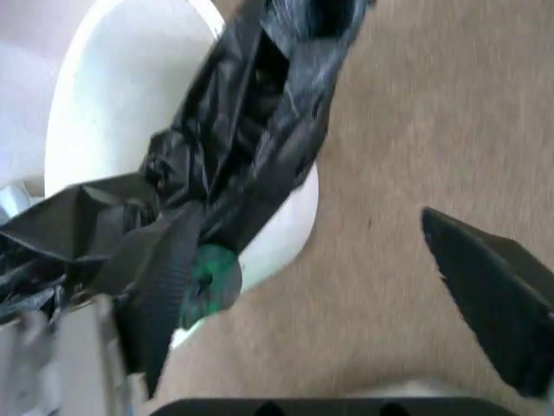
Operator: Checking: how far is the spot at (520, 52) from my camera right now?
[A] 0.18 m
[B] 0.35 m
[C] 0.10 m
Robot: [B]
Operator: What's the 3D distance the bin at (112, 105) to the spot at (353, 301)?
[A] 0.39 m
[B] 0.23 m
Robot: [A]
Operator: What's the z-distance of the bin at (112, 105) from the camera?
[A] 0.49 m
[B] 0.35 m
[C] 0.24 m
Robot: [B]
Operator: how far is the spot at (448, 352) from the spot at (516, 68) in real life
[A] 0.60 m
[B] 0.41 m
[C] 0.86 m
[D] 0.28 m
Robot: [D]
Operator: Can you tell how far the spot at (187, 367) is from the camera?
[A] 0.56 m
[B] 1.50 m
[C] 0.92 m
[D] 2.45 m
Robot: [A]
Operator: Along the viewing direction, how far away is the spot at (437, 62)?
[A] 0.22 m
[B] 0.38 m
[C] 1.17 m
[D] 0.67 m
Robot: [B]
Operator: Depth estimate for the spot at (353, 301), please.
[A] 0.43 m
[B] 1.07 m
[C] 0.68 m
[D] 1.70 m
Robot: [A]
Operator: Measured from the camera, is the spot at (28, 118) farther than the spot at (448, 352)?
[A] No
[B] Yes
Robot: [B]
